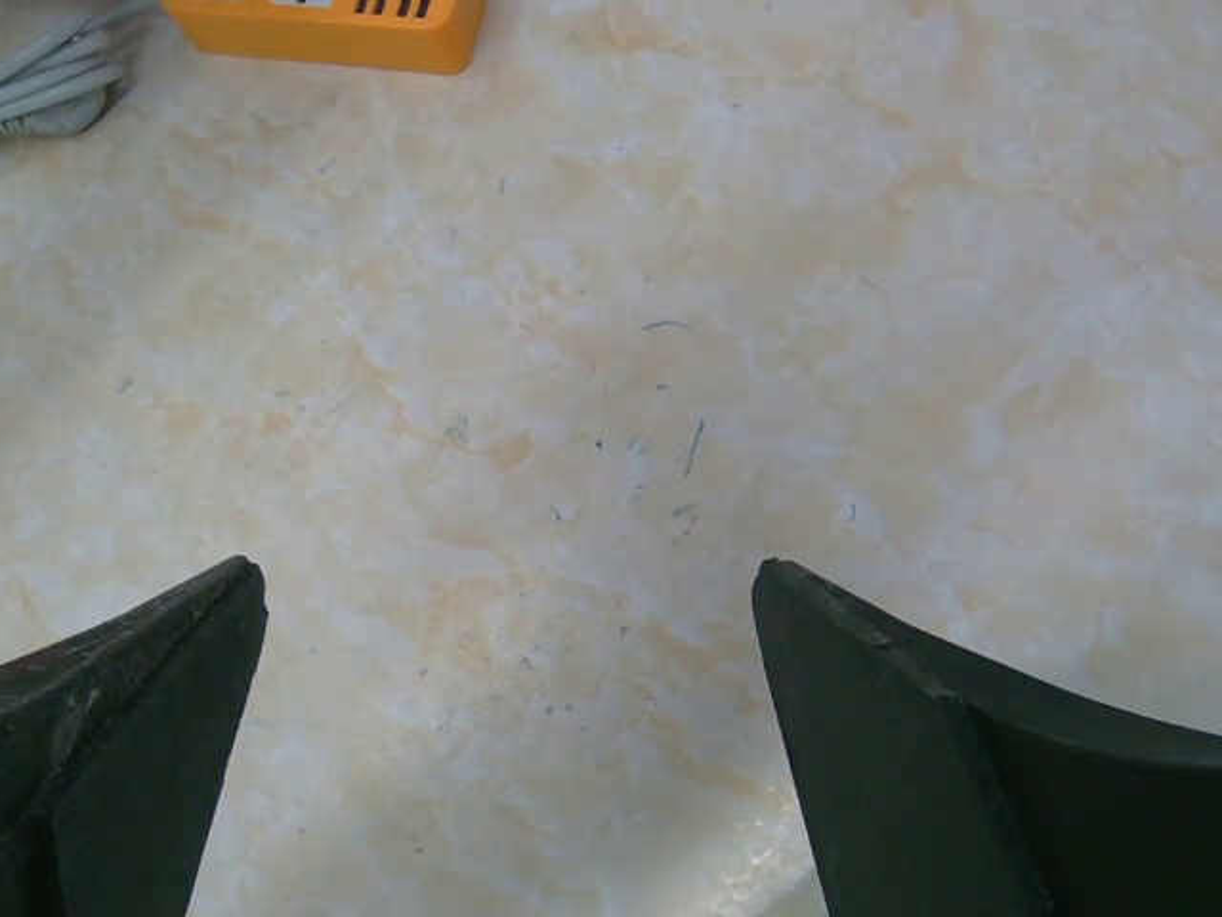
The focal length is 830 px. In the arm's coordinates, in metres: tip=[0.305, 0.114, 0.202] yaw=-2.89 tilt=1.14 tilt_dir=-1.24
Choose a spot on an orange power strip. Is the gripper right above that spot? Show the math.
Orange power strip: pixel (401, 42)
Spot straight below the gripper: (603, 639)
Error right in the picture ≈ -0.086 m
Error up in the picture ≈ 0.274 m
Picture right, in the arm's axes = (cos(yaw), sin(yaw)) = (cos(-2.89), sin(-2.89)) = (-0.969, -0.249)
Picture up, in the arm's axes = (-sin(yaw), cos(yaw)) = (0.249, -0.969)
Move = error right · picture right + error up · picture up = -0.086 · (-0.969, -0.249) + 0.274 · (0.249, -0.969) = (0.152, -0.244) m
Goal = tip + move = (0.305, 0.114) + (0.152, -0.244) = (0.457, -0.130) m
Distance to move = √(0.152² + (-0.244)²) = 0.287 m
Lined up (within 0.02 m)? 0.287 ≥ 0.02, so no
